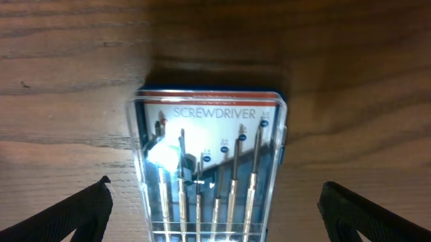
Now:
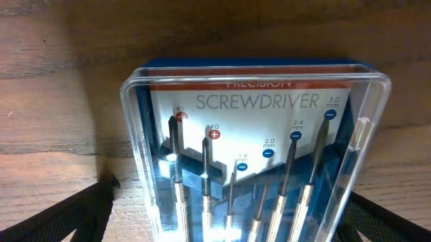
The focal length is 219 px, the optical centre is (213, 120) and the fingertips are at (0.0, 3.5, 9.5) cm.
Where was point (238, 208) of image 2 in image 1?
[203, 188]
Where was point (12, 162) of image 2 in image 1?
[46, 150]
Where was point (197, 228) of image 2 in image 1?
[176, 206]
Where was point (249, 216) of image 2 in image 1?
[212, 196]
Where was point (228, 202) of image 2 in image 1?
[197, 183]
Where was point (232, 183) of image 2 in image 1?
[200, 170]
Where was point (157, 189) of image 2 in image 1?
[147, 174]
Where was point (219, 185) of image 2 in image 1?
[189, 170]
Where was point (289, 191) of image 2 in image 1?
[238, 176]
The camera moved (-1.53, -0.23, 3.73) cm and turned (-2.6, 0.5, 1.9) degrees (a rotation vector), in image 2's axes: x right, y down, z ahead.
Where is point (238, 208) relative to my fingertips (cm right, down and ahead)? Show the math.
In image 1: (203, 188)
Lens distortion: small
With the camera's turn undone = (203, 188) rotated by (2.6, -0.5, -1.9) degrees = (203, 178)
Shift in x = 203 − 238 = -35 px
Pixels from centre = 203 − 213 = -10 px
Depth = (focal length × move right − pixels from centre × move ahead) / shift = (219 × (-1.53) − (-10) × 3.73) / (-35) = (-335.07 − (-37.3)) / (-35) = -297.77 / (-35) = 8.5 cm
Right of the camera = (x − centre x) × depth / focal length = (238 − 213) × 8.5 / 219 = 1.0 cm
Down from the camera = (y − centre y) × depth / focal length = (208 − 120) × 8.5 / 219 = 3.4 cm
From the fingertips = (right, down, depth) − fingertips = (1.0, 3.4, 8.5) − (0.0, 3.5, 9.5) = (1.0, -0.1, -1.0) cm
Is that point where the fingertips would close? yes
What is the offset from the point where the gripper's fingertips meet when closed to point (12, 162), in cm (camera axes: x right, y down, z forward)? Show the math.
In image 1: (46, 150)
Lens distortion: small
With the camera's turn undone = (46, 150) rotated by (2.6, -0.5, -1.9) degrees = (45, 146)
Shift in x = 45 − 12 = 33 px
Pixels from centre = 45 − 213 = -168 px
Depth = (focal length × move right − pixels from centre × move ahead) / shift = (219 × (-1.53) − (-168) × 3.73) / 33 = (-335.07 − (-626.64)) / 33 = 291.57 / 33 = 8.8 cm
Right of the camera = (x − centre x) × depth / focal length = (12 − 213) × 8.8 / 219 = -8.1 cm
Down from the camera = (y − centre y) × depth / focal length = (162 − 120) × 8.8 / 219 = 1.7 cm
From the fingertips = (right, down, depth) − fingertips = (-8.1, 1.7, 8.8) − (0.0, 3.5, 9.5) = (-8.1, -1.8, -0.7) cm
Is that point where the fingertips would close? no
